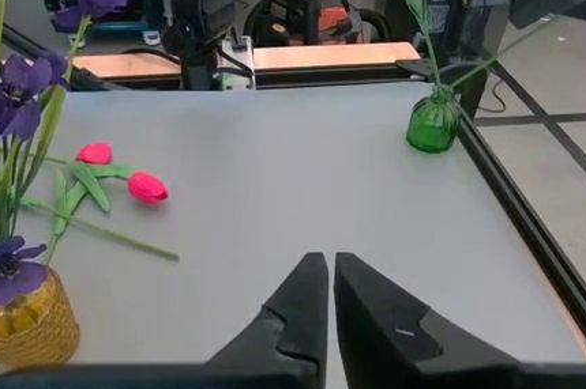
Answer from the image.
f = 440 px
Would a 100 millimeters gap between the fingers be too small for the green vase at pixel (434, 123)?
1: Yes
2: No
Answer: 2: No
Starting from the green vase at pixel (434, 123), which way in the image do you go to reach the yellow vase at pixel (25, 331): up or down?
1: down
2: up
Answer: 1: down
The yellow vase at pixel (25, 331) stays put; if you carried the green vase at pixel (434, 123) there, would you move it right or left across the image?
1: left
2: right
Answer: 1: left
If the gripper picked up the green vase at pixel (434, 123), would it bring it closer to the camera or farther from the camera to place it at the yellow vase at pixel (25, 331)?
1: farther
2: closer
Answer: 2: closer
